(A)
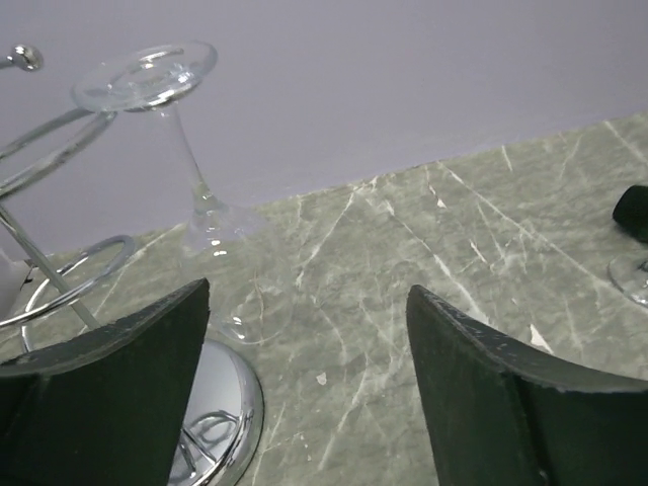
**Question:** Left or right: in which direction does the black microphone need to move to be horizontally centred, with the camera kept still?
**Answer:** Left

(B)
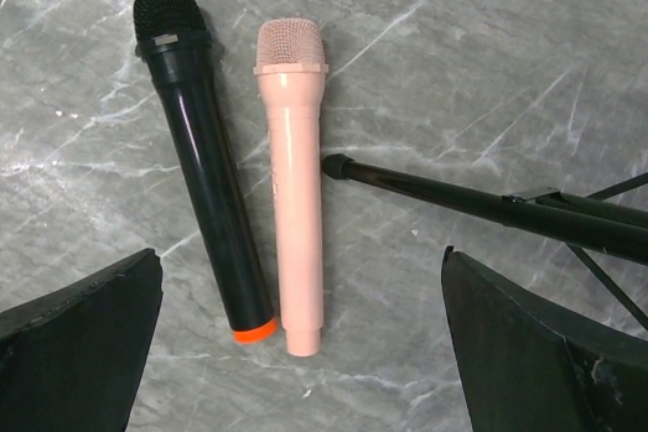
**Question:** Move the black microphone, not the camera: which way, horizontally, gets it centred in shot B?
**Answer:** Right

